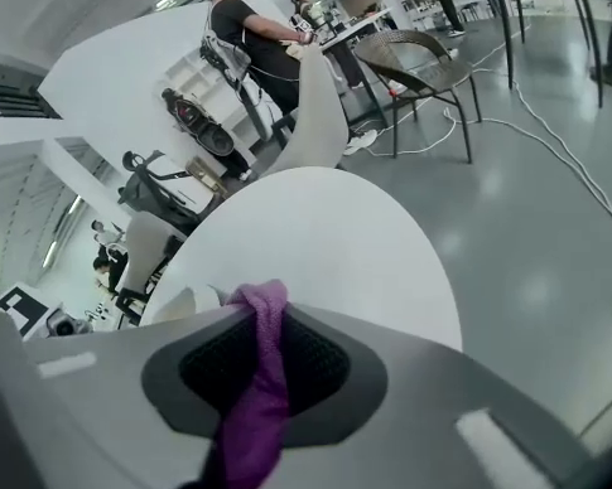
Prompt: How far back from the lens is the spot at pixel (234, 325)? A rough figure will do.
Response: The depth is 8 cm.

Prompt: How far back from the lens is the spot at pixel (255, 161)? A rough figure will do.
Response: The depth is 270 cm.

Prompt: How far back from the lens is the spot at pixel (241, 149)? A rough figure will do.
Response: The depth is 247 cm.

